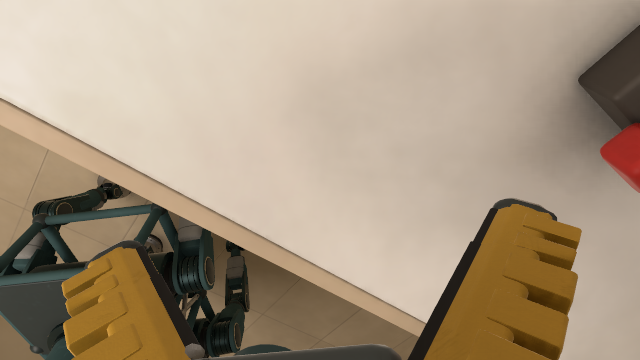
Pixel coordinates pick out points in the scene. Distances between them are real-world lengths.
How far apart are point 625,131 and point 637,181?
25 millimetres

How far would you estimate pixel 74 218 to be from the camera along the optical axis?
2.553ft

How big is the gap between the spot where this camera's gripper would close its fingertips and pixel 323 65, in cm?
9.9

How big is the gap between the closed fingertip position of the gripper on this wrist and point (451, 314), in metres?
0.054

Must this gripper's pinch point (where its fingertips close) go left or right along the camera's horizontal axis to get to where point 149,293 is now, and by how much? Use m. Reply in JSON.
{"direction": "left", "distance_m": 0.046}

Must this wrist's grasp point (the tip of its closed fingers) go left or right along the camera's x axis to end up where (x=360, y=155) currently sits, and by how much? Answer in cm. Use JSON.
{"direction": "right", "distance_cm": 2.4}

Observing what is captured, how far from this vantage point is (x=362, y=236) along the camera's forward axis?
0.809 ft

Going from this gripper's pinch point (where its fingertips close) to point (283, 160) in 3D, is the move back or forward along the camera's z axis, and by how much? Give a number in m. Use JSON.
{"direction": "forward", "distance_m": 0.085}

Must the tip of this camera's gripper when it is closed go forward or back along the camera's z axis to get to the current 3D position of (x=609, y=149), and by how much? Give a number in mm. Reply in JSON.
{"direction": "forward", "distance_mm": 43}

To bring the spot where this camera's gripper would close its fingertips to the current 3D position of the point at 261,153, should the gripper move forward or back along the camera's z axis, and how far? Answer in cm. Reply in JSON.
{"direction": "forward", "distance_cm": 8.2}

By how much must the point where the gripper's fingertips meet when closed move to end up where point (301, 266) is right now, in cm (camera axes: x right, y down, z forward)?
(-1.2, 3.7, 13.4)

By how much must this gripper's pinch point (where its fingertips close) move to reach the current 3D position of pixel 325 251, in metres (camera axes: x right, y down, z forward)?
(0.005, 0.024, 0.126)

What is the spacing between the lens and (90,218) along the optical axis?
2.552ft

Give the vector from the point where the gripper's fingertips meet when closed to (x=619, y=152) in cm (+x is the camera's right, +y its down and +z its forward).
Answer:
(13.8, -3.8, 3.8)

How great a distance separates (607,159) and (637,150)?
0.50 inches

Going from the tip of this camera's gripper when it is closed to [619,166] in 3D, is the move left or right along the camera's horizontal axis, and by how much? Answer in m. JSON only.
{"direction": "right", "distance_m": 0.137}

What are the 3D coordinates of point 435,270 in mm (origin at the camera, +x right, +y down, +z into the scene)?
(84, 66, 266)

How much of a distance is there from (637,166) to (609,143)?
0.019m

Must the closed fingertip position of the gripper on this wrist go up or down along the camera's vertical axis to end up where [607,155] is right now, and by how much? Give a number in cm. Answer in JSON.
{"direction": "up", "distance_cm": 3.7}

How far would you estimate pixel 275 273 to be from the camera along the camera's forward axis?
1346 mm
